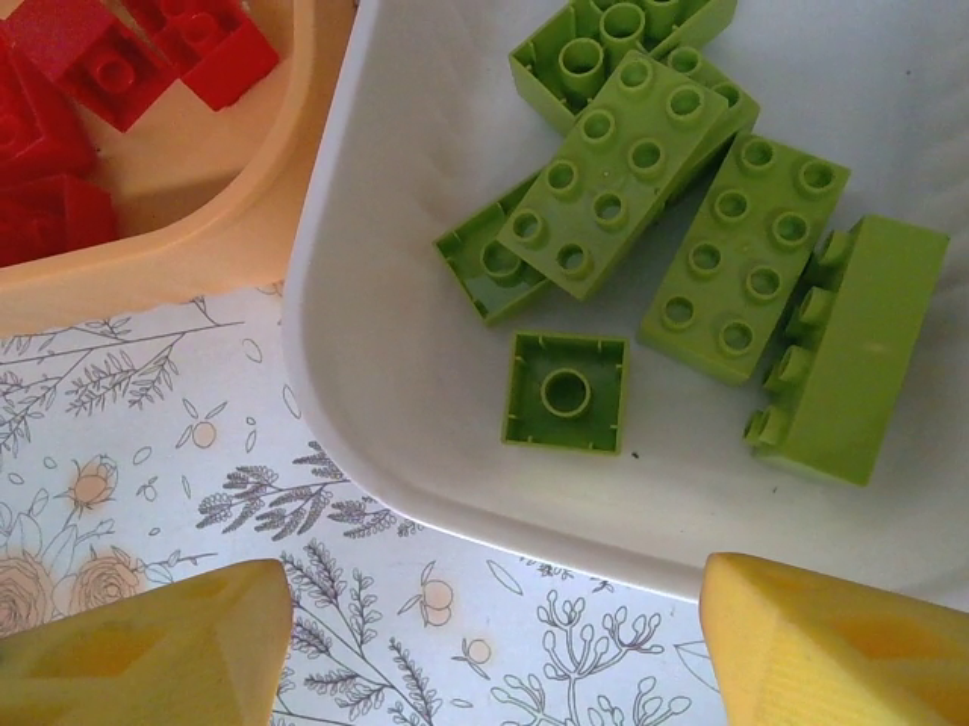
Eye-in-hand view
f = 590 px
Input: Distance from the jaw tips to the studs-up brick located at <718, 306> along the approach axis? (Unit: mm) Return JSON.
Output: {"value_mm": 78}
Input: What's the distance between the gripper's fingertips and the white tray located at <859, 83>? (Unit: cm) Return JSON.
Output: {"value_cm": 18.5}
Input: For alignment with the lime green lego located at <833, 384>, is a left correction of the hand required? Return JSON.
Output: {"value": false}
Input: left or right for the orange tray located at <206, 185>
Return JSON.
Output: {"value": "left"}
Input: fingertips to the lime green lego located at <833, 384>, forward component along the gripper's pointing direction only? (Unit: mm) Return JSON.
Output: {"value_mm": 53}
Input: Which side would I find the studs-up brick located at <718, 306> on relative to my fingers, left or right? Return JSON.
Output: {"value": "right"}
